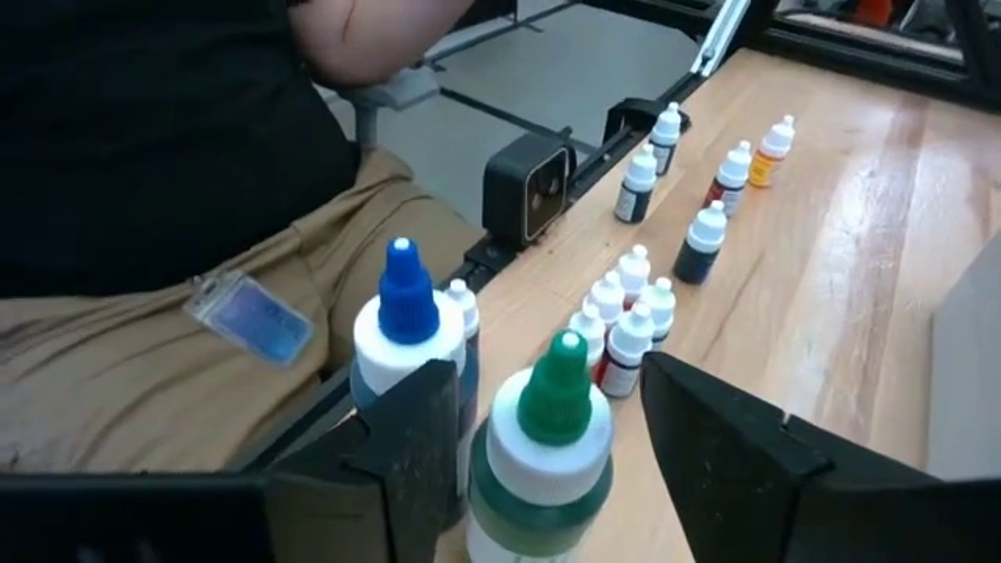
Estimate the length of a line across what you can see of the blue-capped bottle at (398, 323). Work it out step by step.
Real size ≈ 2.6 cm
Endpoints: (355, 323), (463, 323)
Size in the image = 463 − 355 = 108 px
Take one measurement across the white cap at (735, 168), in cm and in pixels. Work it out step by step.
Real size ≈ 2.7 cm
Endpoints: (729, 187), (744, 141)
Size in the image = √((744 − 729)² + (187 − 141)²) = 48 px
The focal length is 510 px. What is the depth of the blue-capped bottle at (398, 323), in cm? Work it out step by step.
Distance from the camera = focal length × real size ÷ size in the image = 510 × 2.6 ÷ 108 = 12.3 cm
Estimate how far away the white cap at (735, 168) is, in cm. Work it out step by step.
Distance from the camera = focal length × real size ÷ size in the image = 510 × 2.7 ÷ 48 = 28.7 cm
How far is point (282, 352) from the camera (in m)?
0.524
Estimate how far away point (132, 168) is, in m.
0.441
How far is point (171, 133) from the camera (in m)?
0.452
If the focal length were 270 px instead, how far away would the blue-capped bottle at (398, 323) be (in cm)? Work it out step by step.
Distance from the camera = focal length × real size ÷ size in the image = 270 × 2.6 ÷ 108 = 6.5 cm
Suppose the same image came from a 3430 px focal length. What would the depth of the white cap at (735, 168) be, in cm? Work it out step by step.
Distance from the camera = focal length × real size ÷ size in the image = 3430 × 2.7 ÷ 48 = 192.9 cm
